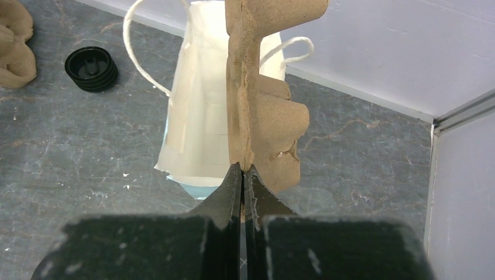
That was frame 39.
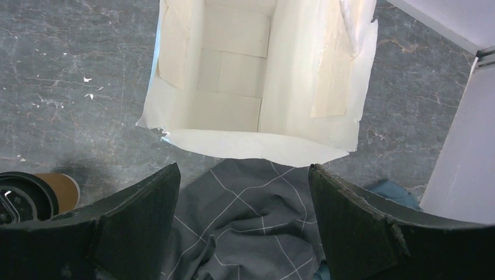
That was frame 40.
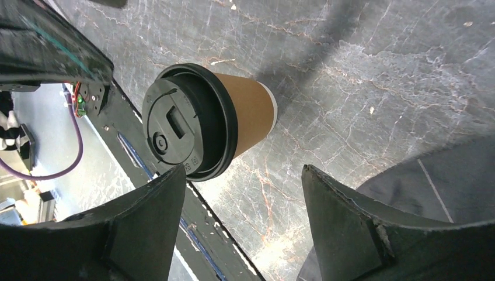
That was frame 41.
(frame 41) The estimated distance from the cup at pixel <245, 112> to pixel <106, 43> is 12.9 inches.
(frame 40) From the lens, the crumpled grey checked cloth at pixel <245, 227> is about 14.3 inches away.
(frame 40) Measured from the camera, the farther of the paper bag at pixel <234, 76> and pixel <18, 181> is the paper bag at pixel <234, 76>.
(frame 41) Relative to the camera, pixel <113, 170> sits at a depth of 18.2 inches.
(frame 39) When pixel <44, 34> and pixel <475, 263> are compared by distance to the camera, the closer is pixel <475, 263>.
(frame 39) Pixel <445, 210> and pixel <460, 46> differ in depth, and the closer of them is pixel <460, 46>.
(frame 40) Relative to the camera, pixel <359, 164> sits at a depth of 17.5 inches.
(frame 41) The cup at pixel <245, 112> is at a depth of 7.4 inches.
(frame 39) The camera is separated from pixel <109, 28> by 24.0 inches.
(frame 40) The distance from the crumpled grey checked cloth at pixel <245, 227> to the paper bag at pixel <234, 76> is 9.2 inches.
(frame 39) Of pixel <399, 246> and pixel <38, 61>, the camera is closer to pixel <399, 246>.
